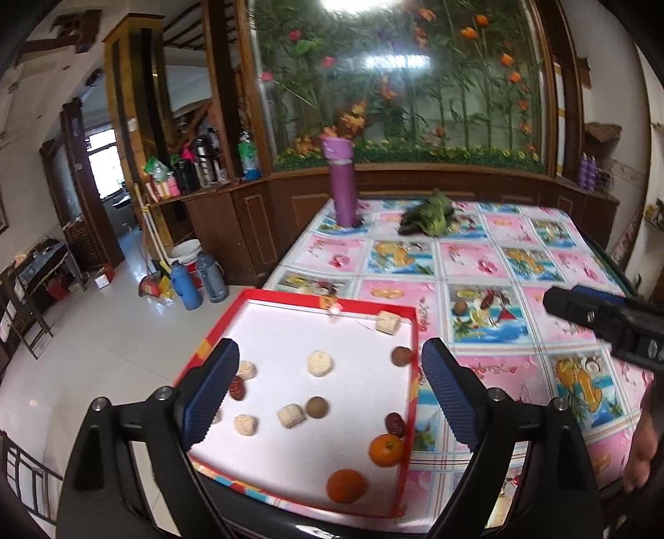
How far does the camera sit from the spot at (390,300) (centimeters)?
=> 38.8 cm
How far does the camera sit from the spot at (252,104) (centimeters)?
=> 122.4 cm
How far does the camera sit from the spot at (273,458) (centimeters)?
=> 19.8 cm
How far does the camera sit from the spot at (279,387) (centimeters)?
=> 27.2 cm
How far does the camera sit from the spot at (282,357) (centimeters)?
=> 30.8 cm
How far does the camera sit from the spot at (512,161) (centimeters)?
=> 110.9 cm
